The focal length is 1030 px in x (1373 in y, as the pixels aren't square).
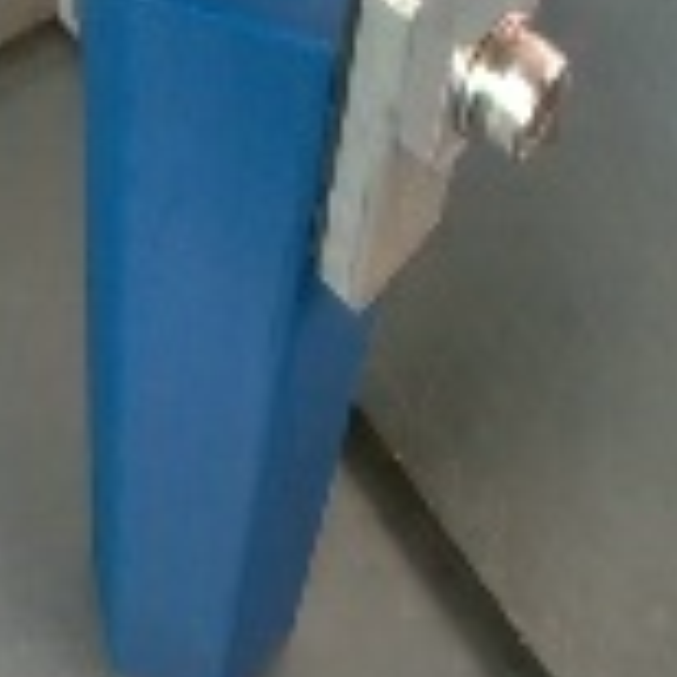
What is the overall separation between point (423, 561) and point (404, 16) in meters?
0.168

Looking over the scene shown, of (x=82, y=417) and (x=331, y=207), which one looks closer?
(x=331, y=207)

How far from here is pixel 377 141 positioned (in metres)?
0.118

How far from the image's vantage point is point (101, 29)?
5.12 inches

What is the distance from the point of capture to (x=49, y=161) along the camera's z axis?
29.6cm

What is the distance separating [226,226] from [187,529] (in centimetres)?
6.4

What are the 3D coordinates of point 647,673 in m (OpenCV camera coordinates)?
(0.065, 0.054, 0.234)

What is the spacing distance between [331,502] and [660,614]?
0.254 ft

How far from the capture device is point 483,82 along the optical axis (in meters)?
0.115

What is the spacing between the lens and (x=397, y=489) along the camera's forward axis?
0.884 ft

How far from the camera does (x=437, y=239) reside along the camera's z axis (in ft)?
0.853

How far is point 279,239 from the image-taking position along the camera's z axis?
0.448 ft

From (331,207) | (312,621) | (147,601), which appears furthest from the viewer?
(312,621)

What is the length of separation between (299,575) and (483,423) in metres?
0.055

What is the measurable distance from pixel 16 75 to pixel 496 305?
0.157 meters

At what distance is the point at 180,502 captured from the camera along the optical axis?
18.1 centimetres

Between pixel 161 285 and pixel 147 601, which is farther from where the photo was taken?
pixel 147 601

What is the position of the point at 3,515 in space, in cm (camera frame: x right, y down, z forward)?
(-8.2, 3.3, 24.4)

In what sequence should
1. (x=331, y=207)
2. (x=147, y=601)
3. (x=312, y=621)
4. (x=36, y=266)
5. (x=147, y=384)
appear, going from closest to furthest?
(x=331, y=207)
(x=147, y=384)
(x=147, y=601)
(x=312, y=621)
(x=36, y=266)

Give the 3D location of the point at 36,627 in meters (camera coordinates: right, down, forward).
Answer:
(-0.070, 0.051, 0.234)

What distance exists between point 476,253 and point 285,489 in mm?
89

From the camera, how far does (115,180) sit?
13.8 cm

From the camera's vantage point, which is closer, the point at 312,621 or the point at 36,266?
the point at 312,621
